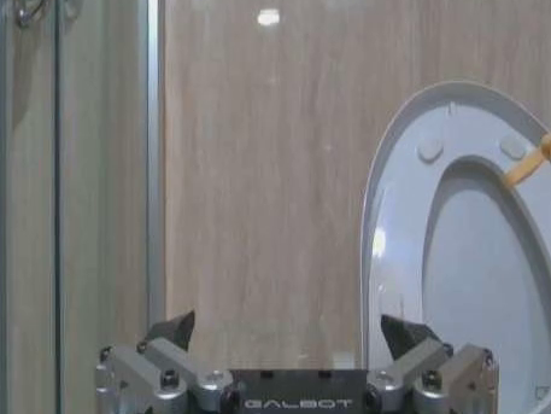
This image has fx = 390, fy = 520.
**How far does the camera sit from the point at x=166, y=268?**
Around 89.9 cm.

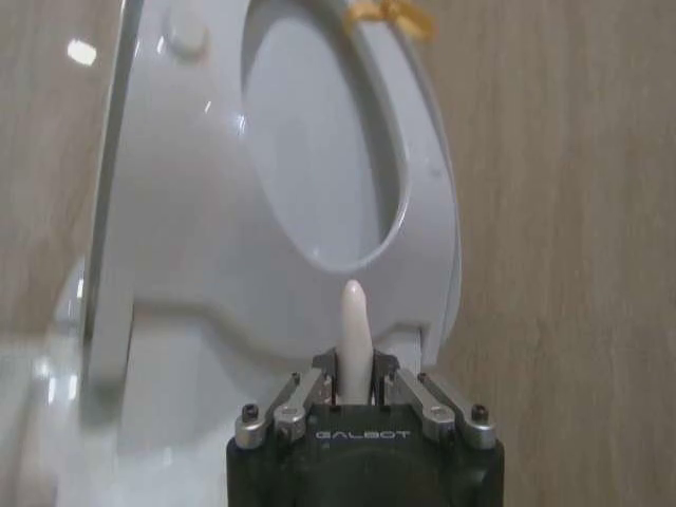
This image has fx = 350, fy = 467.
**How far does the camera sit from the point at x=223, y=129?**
Around 27.1 cm.

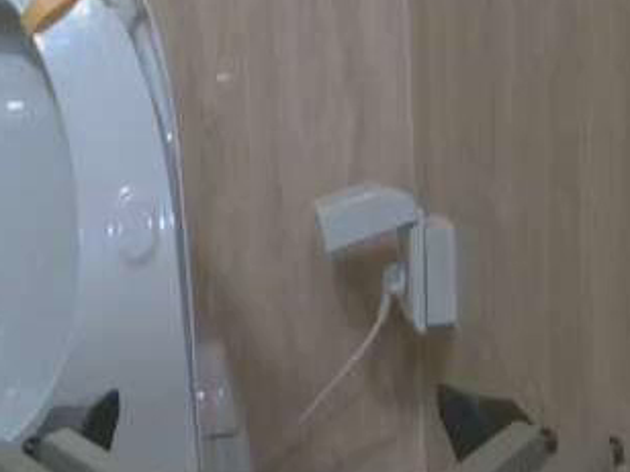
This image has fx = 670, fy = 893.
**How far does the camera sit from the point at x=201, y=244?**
Around 82.4 cm.

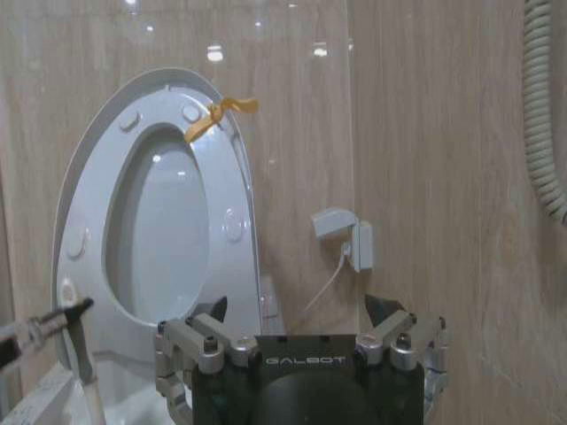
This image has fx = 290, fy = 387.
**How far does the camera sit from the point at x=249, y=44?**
Around 85.4 cm.

